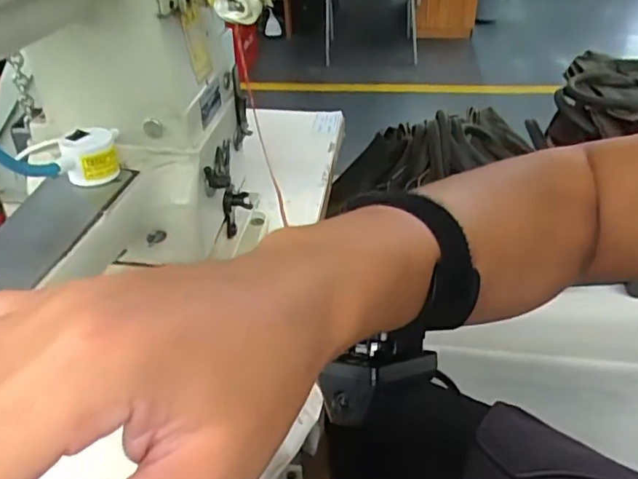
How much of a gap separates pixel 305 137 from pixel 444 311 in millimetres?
545

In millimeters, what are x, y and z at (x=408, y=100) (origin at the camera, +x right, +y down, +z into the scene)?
(444, -688, 2762)

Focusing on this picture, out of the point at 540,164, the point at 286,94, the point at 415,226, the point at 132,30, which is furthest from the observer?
the point at 286,94

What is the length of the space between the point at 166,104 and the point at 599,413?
0.705 m

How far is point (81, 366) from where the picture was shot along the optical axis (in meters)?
0.134

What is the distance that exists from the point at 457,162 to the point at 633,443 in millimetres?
468

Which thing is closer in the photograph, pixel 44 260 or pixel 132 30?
pixel 132 30

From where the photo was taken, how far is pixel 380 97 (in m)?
2.645

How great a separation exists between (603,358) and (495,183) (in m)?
0.543

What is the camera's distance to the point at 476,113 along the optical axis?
86.4cm

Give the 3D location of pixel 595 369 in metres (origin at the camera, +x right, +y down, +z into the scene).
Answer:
(0.365, 0.171, 0.739)

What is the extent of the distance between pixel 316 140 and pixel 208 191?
335 millimetres

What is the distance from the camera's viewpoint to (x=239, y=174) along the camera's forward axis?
1.957ft

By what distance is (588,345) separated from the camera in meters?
0.738

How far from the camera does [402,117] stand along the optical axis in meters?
2.807

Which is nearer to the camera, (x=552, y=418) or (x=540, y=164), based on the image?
(x=540, y=164)

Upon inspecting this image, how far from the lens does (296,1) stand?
2.600m

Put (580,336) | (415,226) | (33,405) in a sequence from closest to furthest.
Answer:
(33,405)
(415,226)
(580,336)

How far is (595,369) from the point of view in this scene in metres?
0.739

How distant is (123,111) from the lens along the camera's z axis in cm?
42.4

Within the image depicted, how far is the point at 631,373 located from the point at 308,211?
0.478 metres

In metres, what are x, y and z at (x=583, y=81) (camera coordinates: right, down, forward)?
(0.376, -0.224, 0.789)
